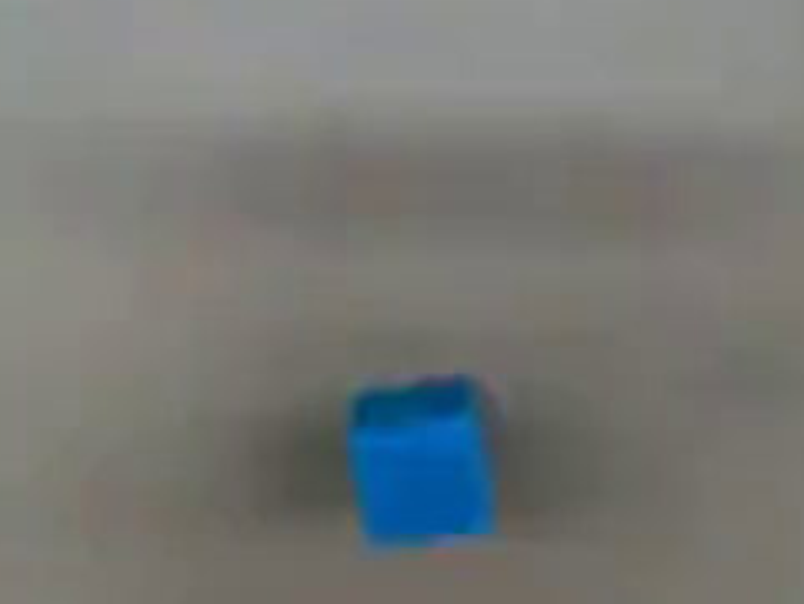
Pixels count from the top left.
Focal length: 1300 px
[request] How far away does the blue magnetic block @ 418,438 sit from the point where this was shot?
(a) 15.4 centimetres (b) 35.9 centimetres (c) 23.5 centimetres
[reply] b
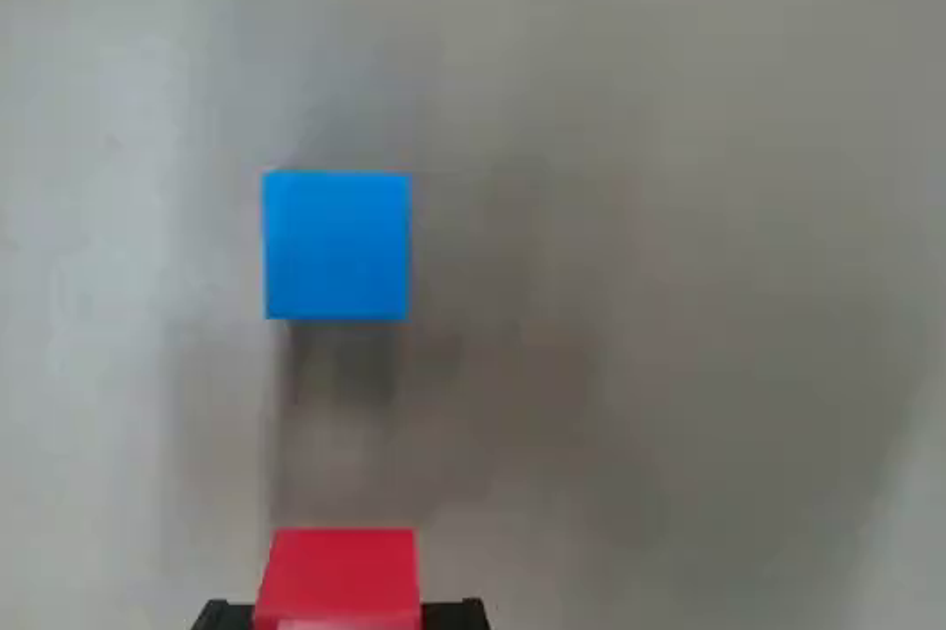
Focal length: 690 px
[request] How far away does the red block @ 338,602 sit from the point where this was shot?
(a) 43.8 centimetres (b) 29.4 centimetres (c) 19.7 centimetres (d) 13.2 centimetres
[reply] d
